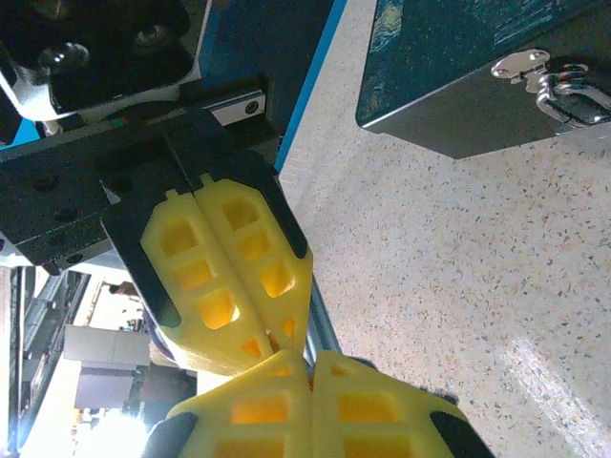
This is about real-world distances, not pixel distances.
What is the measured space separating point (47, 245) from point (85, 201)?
0.87 inches

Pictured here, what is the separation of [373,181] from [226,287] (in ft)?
0.988

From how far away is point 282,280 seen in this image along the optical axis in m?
0.117

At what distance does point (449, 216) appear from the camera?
276 mm

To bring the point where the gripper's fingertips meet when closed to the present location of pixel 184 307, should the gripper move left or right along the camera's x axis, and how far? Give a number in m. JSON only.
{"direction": "left", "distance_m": 0.035}

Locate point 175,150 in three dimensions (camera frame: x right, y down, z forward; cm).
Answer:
(-4.1, -2.5, 11.5)

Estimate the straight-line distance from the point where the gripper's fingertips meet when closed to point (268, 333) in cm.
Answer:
2.1

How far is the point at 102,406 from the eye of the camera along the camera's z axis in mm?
4492

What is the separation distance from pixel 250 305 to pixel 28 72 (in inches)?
2.91

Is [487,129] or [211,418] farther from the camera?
[487,129]

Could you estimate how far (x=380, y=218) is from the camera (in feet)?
1.180

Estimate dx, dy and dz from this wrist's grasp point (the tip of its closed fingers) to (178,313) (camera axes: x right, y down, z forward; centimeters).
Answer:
(-3.6, -1.3, 0.8)

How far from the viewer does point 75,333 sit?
4.632m

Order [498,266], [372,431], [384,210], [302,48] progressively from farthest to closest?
[302,48]
[384,210]
[498,266]
[372,431]

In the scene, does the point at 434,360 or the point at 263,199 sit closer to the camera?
the point at 263,199

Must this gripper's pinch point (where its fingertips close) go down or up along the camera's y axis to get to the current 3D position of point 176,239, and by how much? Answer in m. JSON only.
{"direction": "up", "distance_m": 0.033}

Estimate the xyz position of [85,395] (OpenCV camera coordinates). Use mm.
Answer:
(-2683, 1972, 4479)

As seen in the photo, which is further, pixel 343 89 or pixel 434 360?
pixel 343 89

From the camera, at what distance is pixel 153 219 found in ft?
0.346

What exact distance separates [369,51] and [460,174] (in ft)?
0.358

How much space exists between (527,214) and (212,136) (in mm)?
188

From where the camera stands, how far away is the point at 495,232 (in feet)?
0.773

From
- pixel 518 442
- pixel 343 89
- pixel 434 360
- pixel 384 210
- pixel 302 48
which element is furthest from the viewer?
pixel 302 48

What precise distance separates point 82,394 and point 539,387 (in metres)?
5.471

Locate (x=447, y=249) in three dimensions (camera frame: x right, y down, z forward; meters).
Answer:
(0.102, 0.012, 0.270)

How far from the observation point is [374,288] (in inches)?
13.53

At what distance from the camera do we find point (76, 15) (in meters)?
0.068
